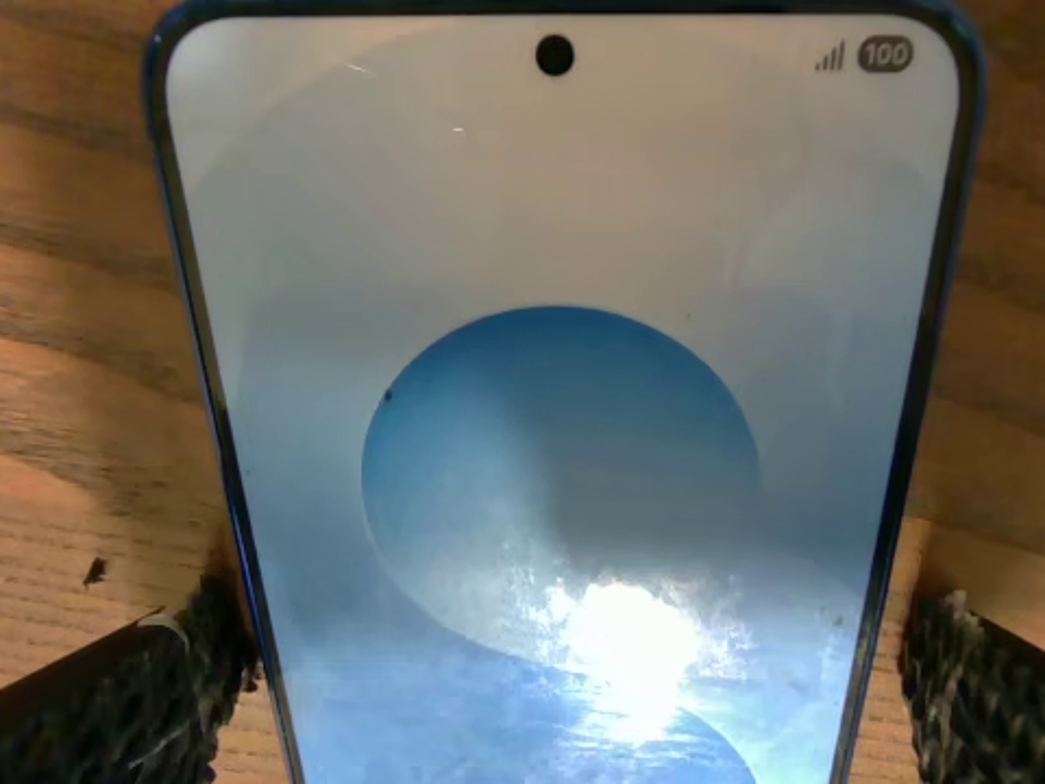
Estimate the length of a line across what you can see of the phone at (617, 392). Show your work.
Actual size ≈ 7.8 cm
Edges: (207, 392), (924, 392)
Size in the image = 924 - 207 = 717 px
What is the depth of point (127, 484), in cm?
8.7
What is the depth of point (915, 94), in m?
0.064
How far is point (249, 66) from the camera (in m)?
0.063
